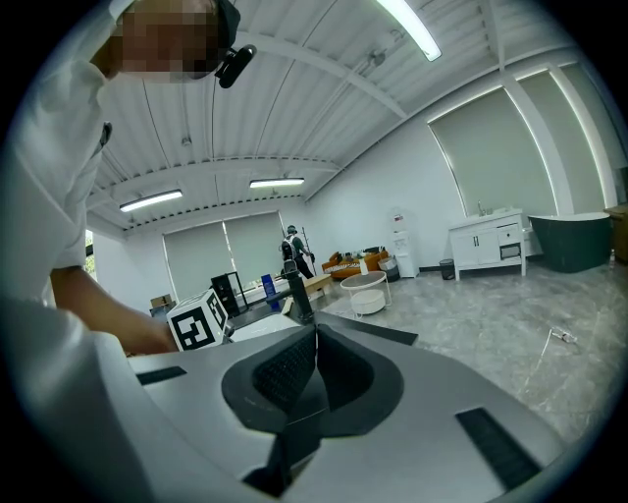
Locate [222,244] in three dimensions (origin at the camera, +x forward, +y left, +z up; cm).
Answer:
(382.8, 269.9, 26.1)

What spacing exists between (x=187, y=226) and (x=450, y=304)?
18.251 ft

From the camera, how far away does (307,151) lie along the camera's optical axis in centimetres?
267.2

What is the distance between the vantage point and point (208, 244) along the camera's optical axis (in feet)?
11.895

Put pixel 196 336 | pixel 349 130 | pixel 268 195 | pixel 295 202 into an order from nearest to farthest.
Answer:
pixel 196 336 < pixel 349 130 < pixel 268 195 < pixel 295 202

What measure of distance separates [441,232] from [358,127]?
94.86 inches

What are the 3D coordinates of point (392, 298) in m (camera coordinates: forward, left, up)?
(2.029, -1.150, -0.675)

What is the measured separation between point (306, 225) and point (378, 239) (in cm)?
264.1

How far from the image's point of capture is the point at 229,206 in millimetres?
3850

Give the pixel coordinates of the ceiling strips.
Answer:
[410,28]

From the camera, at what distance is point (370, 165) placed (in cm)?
285.9

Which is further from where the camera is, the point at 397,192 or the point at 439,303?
the point at 397,192

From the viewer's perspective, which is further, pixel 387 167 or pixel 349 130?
pixel 387 167

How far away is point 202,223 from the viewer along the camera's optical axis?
11.384 feet

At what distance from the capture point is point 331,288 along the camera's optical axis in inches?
135.75

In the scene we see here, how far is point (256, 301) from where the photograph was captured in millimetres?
4184

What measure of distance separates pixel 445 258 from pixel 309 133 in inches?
128.19

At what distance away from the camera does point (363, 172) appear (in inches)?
120.43
